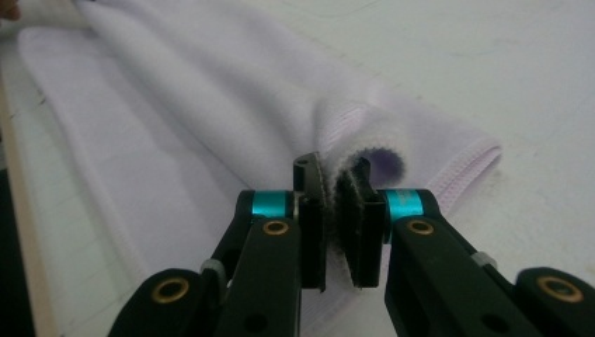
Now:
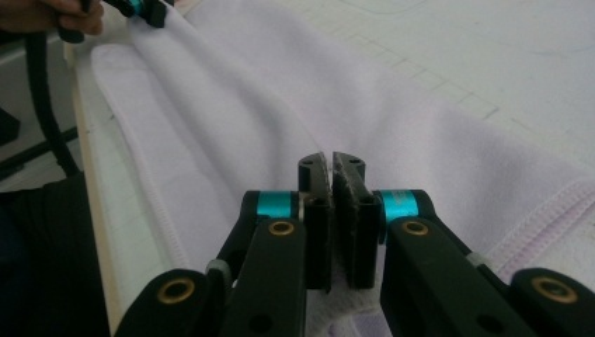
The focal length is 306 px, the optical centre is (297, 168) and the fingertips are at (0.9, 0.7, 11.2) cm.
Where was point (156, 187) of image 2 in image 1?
[93, 165]
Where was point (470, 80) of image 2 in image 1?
[398, 74]
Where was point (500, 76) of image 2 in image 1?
[422, 71]
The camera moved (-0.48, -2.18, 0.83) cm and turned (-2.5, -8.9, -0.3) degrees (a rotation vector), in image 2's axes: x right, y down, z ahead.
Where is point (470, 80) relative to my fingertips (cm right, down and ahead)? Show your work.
In image 1: (398, 74)
Lens distortion: small
Corrected for the turn = (398, 74) rotated by (2.5, 8.9, 0.3) degrees = (457, 53)
Parallax in y = 53 - 80 = -27 px
Pixels from centre = 53 - 168 = -115 px
Depth = (focal length * move down - pixels from centre * move ahead) / parallax = (306 * (-2.18) - (-115) * 0.83) / (-27) = (-667.08 - (-95.45)) / (-27) = -571.63 / (-27) = 21.2 cm
Right of the camera = (x - centre x) * depth / focal length = (470 - 297) * 21.2 / 306 = 12.0 cm
Down from the camera = (y - centre y) * depth / focal length = (80 - 168) * 21.2 / 306 = -6.1 cm
From the fingertips = (right, down, depth) - fingertips = (12.0, -6.1, 21.2) - (0.9, 0.7, 11.2) = (11.1, -6.8, 10.0) cm
Would closing now pinch that exact spot? no
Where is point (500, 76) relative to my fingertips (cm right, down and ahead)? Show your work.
In image 1: (422, 71)
Lens distortion: small
Corrected for the turn = (422, 71) rotated by (2.5, 8.9, 0.3) degrees = (485, 48)
Parallax in y = 48 - 76 = -28 px
Pixels from centre = 48 - 168 = -120 px
Depth = (focal length * move down - pixels from centre * move ahead) / parallax = (306 * (-2.18) - (-120) * 0.83) / (-28) = (-667.08 - (-99.6)) / (-28) = -567.48 / (-28) = 20.3 cm
Right of the camera: about 13.7 cm
Down from the camera: about -6.1 cm
From the fingertips = (right, down, depth) - fingertips = (13.7, -6.1, 20.3) - (0.9, 0.7, 11.2) = (12.8, -6.8, 9.1) cm
Would closing now pinch that exact spot? no
